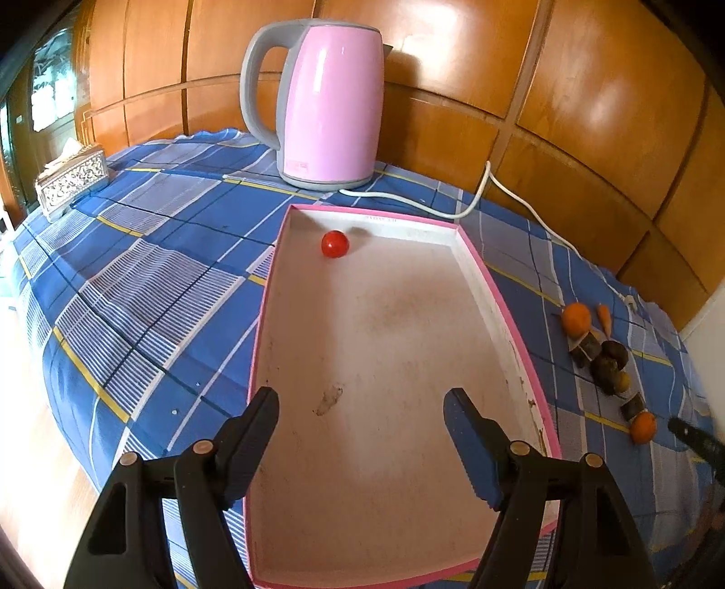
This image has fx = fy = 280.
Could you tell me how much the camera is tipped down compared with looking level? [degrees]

44°.

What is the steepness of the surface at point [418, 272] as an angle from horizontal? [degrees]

1°.

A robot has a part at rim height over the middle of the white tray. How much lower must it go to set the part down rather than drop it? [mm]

24mm.

